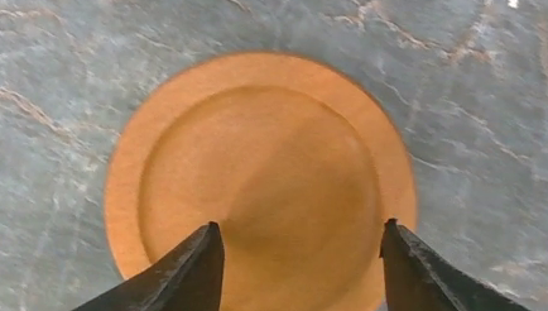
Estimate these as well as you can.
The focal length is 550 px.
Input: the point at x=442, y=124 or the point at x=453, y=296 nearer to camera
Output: The point at x=453, y=296 is nearer the lens.
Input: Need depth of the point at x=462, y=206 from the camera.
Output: Around 16.3 centimeters.
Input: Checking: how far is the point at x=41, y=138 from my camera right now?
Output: About 16.5 centimeters from the camera.
